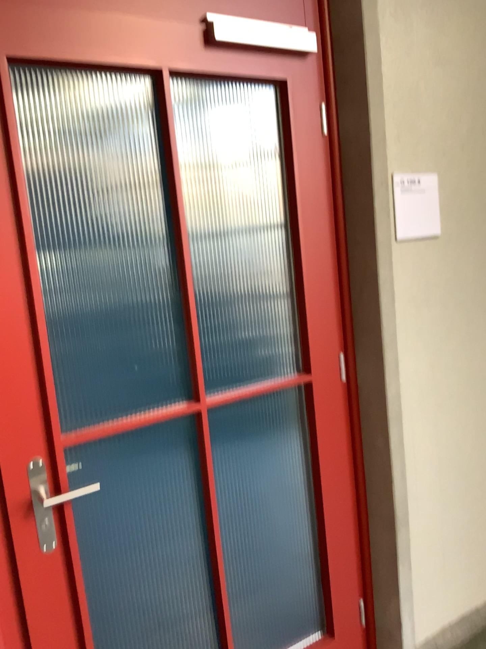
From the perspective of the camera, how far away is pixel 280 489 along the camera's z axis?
67.3 inches

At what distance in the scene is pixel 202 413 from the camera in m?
1.50

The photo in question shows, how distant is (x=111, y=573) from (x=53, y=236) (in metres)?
0.87

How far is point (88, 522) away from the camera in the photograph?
4.53ft

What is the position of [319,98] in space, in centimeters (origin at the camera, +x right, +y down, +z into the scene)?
(23, -69, 169)

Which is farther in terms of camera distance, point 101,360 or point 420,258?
point 420,258

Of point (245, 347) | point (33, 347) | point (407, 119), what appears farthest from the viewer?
point (407, 119)

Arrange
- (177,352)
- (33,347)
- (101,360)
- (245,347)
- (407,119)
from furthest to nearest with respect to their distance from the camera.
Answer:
(407,119), (245,347), (177,352), (101,360), (33,347)

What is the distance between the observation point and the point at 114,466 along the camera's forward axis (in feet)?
4.65

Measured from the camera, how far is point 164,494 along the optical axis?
1.50m

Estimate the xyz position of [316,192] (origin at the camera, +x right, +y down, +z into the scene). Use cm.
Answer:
(22, -40, 169)

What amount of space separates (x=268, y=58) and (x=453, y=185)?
0.81 meters

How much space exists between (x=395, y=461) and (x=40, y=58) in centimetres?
153

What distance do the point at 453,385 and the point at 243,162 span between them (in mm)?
1095

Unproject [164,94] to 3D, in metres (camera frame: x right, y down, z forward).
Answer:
(-0.21, -0.59, 1.40)

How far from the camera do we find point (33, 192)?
49.4 inches

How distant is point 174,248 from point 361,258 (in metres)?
0.62

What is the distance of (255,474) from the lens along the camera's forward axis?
164 cm

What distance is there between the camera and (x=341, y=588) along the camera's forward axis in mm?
1832

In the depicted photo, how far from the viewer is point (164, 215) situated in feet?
4.71

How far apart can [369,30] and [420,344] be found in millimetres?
1006

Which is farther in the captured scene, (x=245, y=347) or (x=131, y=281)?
(x=245, y=347)

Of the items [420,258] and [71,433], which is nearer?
[71,433]
